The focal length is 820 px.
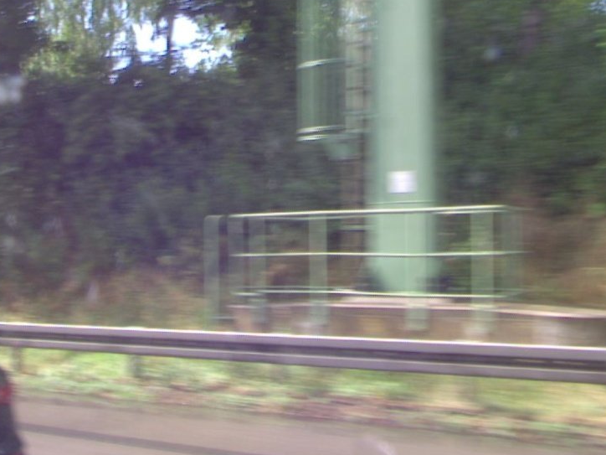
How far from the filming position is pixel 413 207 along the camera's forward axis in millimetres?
10361

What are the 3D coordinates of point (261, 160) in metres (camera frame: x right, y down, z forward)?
(-0.79, -1.19, 15.18)

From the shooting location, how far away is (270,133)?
14.9m

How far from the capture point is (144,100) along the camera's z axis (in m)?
16.2

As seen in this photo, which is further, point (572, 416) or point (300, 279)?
point (300, 279)

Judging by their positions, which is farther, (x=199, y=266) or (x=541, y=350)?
(x=199, y=266)

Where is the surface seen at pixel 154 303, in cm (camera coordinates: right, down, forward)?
(-250, 123, 1355)

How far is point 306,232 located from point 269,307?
3.15m

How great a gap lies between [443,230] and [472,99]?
2904mm

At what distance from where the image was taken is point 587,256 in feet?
36.8

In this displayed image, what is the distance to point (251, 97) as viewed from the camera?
52.9ft

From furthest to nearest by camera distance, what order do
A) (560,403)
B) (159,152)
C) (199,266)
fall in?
(159,152)
(199,266)
(560,403)

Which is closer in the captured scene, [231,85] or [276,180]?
[276,180]

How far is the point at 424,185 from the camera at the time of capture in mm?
10316

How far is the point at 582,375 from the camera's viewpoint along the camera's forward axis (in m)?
7.32

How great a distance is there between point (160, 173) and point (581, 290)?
8.02 meters

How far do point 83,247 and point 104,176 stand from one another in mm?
1663

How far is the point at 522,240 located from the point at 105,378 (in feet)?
19.6

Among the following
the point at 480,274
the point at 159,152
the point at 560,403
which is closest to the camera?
the point at 560,403

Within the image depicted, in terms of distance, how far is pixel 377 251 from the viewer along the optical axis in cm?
1055

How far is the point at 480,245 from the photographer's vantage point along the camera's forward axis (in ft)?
36.5

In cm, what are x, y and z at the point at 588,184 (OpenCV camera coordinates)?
(385, -55, 1184)

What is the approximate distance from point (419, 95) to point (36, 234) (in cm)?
789
